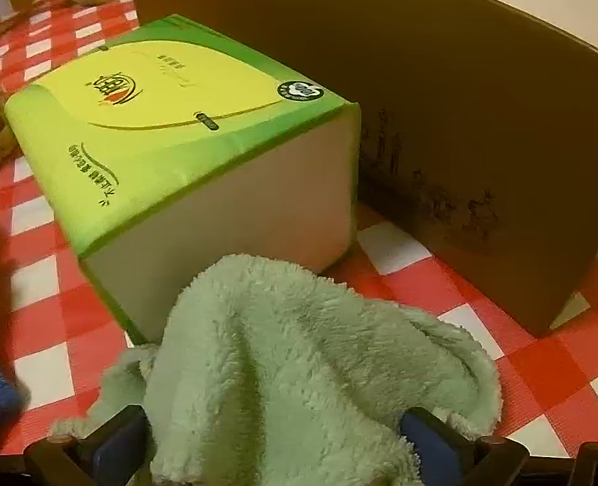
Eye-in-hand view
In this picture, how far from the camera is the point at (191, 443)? 9.5 centimetres
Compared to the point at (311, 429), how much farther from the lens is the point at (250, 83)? 4.8 centimetres
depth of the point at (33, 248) 22.7 centimetres
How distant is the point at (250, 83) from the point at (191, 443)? 11.2 centimetres
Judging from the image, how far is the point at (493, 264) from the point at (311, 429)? 10.9 centimetres
